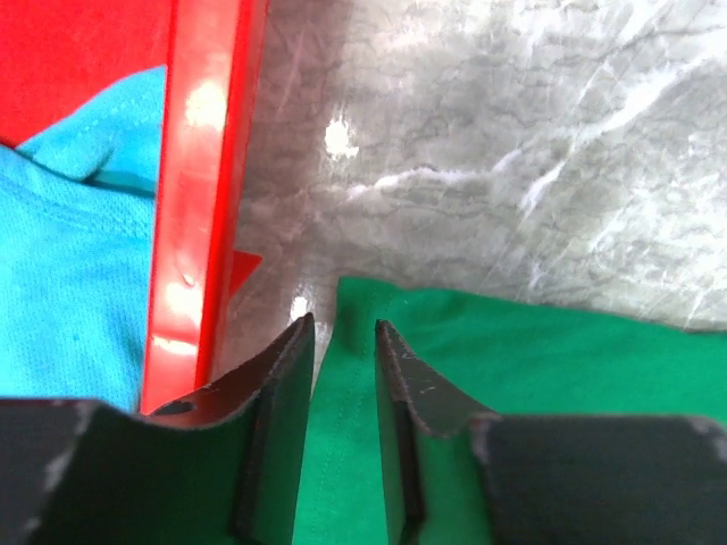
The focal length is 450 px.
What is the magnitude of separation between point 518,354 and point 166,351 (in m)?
0.134

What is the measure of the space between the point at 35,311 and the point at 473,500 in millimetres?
166

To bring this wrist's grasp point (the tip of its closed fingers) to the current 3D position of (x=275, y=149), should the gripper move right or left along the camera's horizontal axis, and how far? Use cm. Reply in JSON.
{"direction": "left", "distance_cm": 2.5}

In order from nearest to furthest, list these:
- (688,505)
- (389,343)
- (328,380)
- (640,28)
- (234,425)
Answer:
(688,505) < (234,425) < (389,343) < (640,28) < (328,380)

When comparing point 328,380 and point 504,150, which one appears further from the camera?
point 328,380

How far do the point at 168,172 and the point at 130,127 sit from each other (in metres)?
0.077

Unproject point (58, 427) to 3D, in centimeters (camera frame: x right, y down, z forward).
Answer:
(-2.2, 1.1, 3.2)

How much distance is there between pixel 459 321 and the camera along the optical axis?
0.568 feet

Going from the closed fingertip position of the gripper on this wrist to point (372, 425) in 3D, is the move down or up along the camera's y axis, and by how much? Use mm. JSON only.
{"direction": "down", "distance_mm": 46}

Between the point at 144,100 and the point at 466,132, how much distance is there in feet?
0.349

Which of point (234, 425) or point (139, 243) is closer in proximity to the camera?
point (234, 425)

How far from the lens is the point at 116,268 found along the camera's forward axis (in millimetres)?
149

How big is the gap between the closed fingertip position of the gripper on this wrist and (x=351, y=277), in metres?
0.028

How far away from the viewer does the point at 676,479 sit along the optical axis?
30 mm

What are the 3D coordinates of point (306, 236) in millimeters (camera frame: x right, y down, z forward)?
(-21, -15, 167)

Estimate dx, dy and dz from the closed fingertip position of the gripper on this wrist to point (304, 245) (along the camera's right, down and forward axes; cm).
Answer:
(-1.6, -2.9, 1.9)

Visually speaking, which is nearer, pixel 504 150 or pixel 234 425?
pixel 234 425

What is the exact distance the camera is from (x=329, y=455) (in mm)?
194

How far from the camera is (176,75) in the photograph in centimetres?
7.9

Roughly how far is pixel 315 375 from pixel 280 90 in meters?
0.111

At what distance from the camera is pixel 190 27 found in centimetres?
7.7

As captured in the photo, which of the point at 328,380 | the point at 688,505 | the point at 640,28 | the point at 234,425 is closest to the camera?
the point at 688,505

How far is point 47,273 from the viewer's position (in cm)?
14.9

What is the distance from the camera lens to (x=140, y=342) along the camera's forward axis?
0.503 ft

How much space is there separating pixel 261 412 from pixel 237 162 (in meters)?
0.049

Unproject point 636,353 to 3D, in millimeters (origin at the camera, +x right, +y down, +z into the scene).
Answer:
(110, 31, 176)

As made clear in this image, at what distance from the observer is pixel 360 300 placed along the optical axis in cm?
17.3
